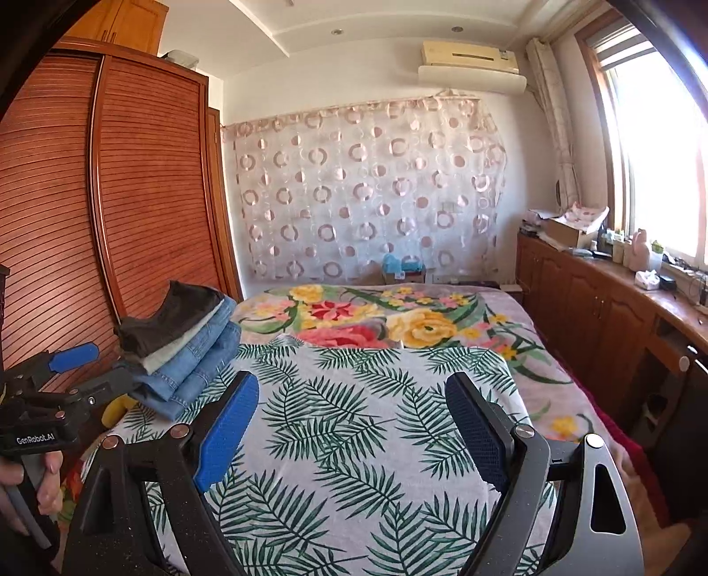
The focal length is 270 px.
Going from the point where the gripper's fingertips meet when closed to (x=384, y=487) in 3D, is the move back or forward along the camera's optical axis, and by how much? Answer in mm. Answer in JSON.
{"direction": "forward", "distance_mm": 125}

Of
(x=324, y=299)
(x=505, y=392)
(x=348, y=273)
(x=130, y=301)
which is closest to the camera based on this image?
(x=505, y=392)

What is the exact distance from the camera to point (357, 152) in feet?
6.065

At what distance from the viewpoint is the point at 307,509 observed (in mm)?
233

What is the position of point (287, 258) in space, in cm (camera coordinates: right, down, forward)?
(-51.9, -38.3, 226.1)

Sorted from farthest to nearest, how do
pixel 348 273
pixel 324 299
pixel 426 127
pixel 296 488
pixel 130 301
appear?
pixel 348 273
pixel 426 127
pixel 324 299
pixel 130 301
pixel 296 488

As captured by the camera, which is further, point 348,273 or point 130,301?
point 348,273

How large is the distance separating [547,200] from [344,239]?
1664mm

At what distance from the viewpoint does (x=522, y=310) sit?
1.169 metres

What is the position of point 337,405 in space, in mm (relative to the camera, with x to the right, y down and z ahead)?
(-18, 145, 387)

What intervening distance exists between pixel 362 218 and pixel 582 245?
5.077 feet

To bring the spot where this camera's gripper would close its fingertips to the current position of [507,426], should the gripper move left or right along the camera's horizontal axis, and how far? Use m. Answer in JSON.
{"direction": "right", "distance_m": 0.050}

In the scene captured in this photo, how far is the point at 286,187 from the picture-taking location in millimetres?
2040

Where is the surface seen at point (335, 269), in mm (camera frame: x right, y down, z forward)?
(-119, -283, 2212)

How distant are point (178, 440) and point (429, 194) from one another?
2081mm

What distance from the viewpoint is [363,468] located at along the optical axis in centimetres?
28.3

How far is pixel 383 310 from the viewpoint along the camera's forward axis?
4.107 ft

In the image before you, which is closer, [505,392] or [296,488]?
[296,488]

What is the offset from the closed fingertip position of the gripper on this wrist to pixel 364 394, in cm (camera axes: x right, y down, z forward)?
(2.1, 9.6, 27.3)

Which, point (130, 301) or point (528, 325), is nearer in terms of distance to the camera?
point (130, 301)

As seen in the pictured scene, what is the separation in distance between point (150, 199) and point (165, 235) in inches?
6.89

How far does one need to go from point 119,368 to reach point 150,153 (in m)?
0.957

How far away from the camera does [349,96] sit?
169.6 centimetres

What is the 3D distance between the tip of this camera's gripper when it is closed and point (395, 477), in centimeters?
21.1

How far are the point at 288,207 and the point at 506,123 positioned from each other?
1850 mm

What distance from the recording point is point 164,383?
1.296 feet

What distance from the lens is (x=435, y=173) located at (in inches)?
70.80
